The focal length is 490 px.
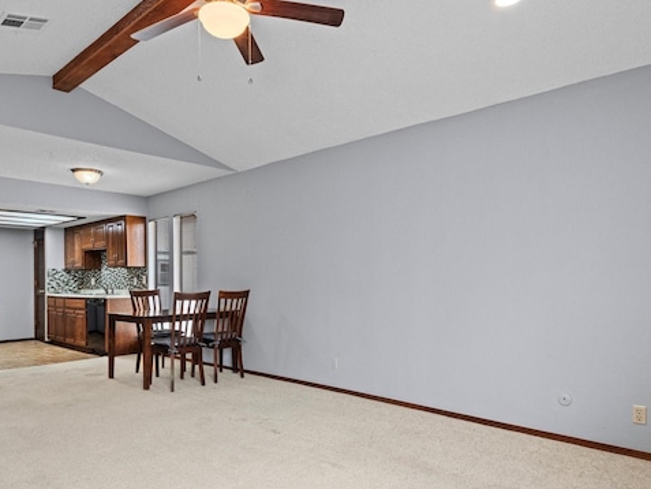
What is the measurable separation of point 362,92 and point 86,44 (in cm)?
210

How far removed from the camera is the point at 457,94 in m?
3.76

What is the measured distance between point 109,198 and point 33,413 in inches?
151

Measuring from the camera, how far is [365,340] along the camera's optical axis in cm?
448

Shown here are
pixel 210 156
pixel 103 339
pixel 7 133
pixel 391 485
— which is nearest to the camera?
pixel 391 485

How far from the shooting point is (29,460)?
9.03ft

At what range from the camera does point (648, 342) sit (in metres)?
3.11

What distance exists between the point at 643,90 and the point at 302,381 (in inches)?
145

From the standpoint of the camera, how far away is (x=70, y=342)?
7428mm

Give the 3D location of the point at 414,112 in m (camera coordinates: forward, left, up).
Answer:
(4.07, -0.70, 1.05)

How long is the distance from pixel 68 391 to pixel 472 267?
3909 mm

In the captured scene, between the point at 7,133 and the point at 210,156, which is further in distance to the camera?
the point at 210,156

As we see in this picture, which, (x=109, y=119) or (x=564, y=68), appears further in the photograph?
(x=109, y=119)

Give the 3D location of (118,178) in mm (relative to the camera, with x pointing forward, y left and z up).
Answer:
(5993, 2616, 826)

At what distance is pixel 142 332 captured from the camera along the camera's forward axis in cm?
488

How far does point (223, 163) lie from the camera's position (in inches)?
222

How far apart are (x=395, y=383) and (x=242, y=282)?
7.59 feet

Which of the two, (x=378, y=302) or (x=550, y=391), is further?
(x=378, y=302)

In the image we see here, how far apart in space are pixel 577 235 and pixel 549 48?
47.5 inches

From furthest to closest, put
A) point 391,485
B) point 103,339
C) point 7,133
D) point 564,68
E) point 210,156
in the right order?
point 103,339
point 210,156
point 7,133
point 564,68
point 391,485

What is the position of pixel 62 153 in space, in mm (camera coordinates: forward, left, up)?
(4741, 2639, 903)

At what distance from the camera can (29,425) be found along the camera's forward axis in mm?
3430

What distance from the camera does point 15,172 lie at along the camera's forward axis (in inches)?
216
